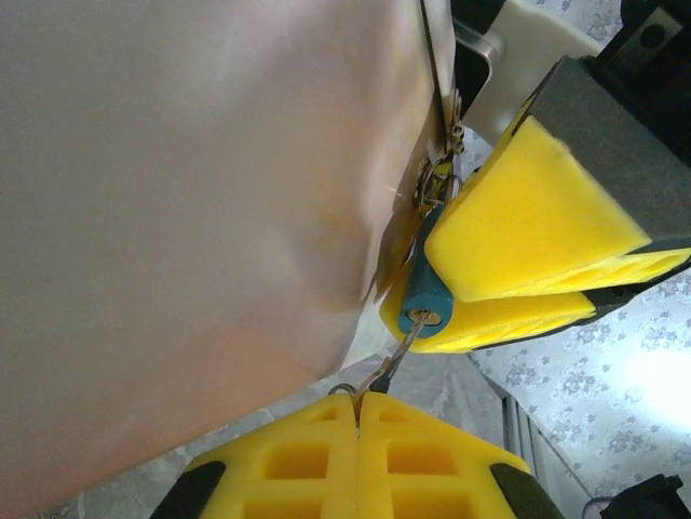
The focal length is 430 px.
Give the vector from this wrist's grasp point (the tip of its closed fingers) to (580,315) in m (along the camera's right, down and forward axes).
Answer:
(0.065, -0.019, 0.028)

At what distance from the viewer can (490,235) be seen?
0.304ft

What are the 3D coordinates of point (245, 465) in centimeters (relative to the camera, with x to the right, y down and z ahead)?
(-1.6, 3.1, 6.4)

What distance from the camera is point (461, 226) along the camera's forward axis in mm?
95

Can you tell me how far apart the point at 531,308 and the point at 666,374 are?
2.243 ft

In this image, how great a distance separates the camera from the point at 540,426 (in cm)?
69.2

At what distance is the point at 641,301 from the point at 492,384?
25.3 centimetres

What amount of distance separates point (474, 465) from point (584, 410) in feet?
2.390

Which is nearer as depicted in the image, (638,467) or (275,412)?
(275,412)

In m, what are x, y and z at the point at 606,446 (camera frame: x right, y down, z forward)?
(0.406, 0.295, 0.665)

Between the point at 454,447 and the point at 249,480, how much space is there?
3.2cm

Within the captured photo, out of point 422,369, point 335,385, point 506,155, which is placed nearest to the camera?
point 506,155

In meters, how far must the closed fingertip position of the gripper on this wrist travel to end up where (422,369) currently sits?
0.406

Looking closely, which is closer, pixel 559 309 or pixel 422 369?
pixel 559 309

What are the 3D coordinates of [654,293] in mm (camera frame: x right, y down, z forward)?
(441, 48, 607)

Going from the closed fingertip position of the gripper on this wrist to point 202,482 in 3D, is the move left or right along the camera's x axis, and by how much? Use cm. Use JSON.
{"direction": "left", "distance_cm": 2.2}

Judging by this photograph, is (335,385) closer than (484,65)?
No

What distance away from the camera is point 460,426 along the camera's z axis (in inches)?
18.39

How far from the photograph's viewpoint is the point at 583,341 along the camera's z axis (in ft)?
2.130

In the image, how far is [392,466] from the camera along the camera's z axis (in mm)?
72

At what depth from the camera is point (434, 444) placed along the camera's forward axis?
2.79 inches

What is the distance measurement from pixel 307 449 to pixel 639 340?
71.1 centimetres

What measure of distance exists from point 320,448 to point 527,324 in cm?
7.7

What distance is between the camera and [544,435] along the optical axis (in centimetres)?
69.2

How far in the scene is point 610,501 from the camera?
1.333 feet

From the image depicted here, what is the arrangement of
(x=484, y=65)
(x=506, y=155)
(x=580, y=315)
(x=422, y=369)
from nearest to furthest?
(x=506, y=155) → (x=580, y=315) → (x=484, y=65) → (x=422, y=369)

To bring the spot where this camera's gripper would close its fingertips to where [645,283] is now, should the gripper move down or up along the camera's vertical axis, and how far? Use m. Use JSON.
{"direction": "up", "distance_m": 0.028}
